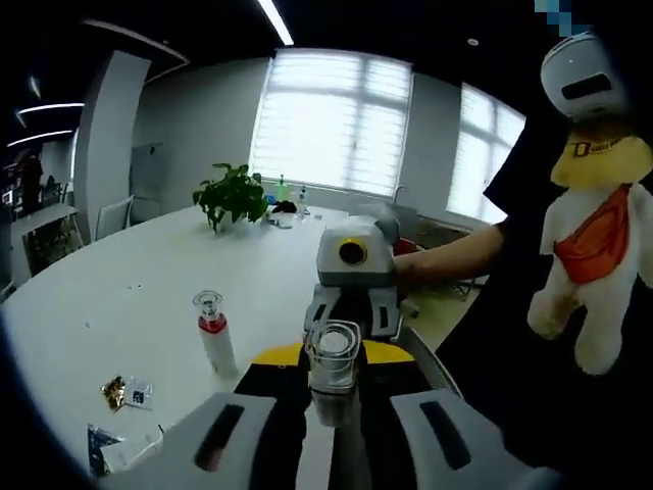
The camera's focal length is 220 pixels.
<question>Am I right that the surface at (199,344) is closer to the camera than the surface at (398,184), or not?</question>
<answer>yep</answer>
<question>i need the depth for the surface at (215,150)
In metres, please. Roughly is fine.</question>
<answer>about 2.3m</answer>
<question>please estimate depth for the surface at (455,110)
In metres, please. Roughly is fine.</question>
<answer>about 2.0m</answer>
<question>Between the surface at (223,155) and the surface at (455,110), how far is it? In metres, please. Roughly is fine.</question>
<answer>about 3.0m</answer>
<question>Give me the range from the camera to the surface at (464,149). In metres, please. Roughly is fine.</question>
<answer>about 2.1m</answer>
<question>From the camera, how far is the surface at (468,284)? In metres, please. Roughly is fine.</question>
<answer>about 2.4m</answer>
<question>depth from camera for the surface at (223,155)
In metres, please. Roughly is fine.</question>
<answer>about 2.3m</answer>
